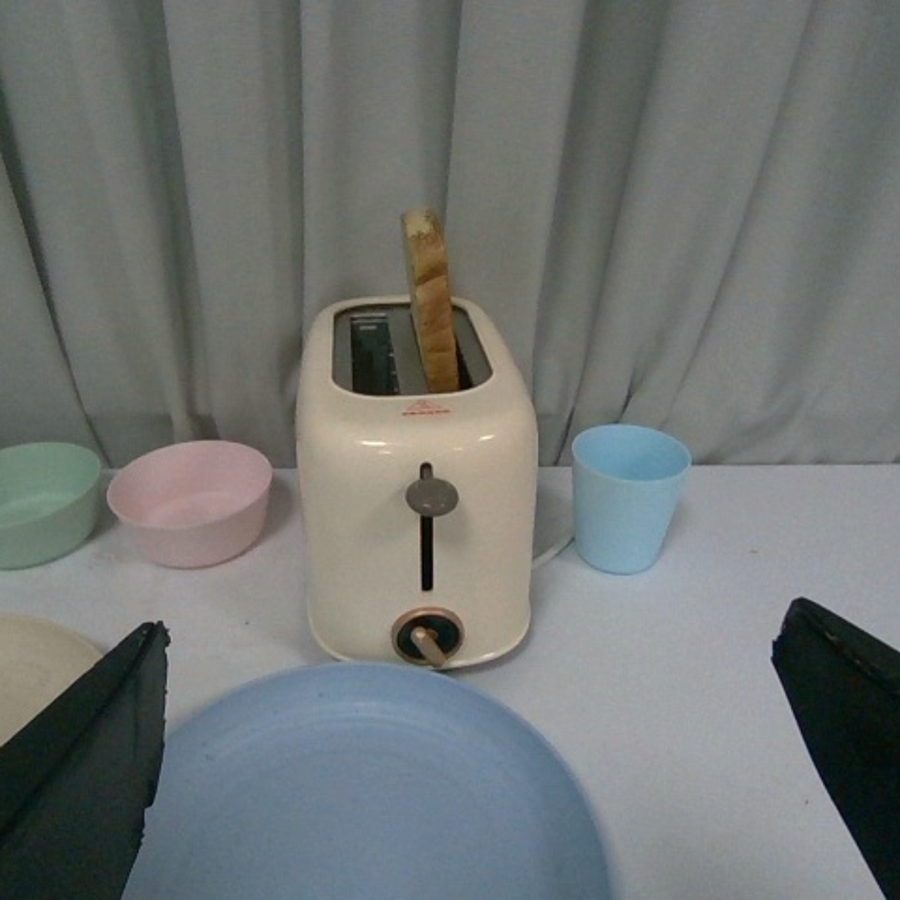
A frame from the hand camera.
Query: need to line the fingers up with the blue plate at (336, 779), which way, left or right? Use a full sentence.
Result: Relative to the end effector, the blue plate at (336, 779) falls on the left.
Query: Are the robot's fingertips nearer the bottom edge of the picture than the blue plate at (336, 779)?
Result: No.
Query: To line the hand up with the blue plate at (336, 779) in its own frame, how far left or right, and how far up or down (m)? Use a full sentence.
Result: The sideways and vertical offset from the gripper's axis to the blue plate at (336, 779) is 0.03 m left and 0.25 m down.
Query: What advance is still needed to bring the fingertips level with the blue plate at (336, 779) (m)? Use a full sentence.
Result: Counting only the direction the gripper points, the blue plate at (336, 779) is ahead of the jaw tips by 0.16 m.
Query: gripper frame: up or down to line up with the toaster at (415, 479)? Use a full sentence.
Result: In gripper coordinates, the vertical direction toward the toaster at (415, 479) is down.
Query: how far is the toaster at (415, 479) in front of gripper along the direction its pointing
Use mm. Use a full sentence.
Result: Projected onto the approach axis, the distance from the fingertips to the toaster at (415, 479) comes to 232 mm.
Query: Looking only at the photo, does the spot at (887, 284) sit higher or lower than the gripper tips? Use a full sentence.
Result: The spot at (887, 284) is higher in the photo.
